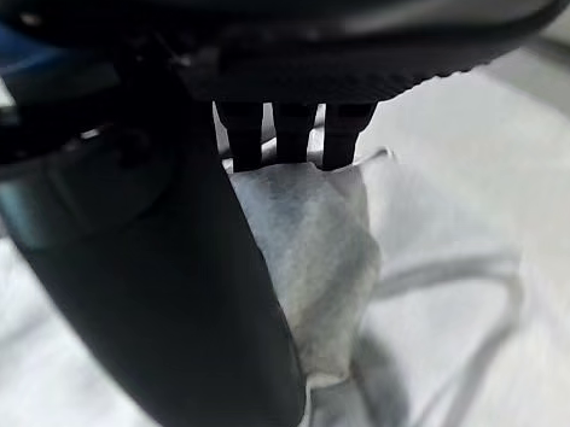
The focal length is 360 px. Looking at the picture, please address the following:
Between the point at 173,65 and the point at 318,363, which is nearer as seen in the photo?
the point at 173,65

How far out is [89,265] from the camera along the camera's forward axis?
2.32 inches

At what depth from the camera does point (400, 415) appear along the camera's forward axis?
12.1 centimetres

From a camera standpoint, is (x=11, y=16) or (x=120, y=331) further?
(x=120, y=331)

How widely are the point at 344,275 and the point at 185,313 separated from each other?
5.7 centimetres

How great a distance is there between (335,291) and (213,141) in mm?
66

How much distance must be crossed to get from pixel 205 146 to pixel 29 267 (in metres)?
0.036

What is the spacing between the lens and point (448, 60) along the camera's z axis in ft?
0.201

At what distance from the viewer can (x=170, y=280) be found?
64 mm

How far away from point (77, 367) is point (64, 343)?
1.3cm

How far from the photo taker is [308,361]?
0.112m

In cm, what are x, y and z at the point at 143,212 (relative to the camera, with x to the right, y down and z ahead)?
(-2.3, 0.0, 5.7)

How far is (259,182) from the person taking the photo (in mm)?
120

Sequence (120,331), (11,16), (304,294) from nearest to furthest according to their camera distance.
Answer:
1. (11,16)
2. (120,331)
3. (304,294)

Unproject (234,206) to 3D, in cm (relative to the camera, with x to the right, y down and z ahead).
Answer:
(-1.0, -0.1, 7.0)

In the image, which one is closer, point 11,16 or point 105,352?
point 11,16

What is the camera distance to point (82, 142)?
0.162 feet

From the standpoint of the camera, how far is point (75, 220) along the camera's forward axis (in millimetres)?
54

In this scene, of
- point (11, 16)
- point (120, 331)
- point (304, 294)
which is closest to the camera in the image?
point (11, 16)

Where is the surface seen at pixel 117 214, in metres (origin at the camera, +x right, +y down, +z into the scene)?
(-0.026, 0.000, 0.056)

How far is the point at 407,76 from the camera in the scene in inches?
2.54

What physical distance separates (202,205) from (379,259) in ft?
0.236
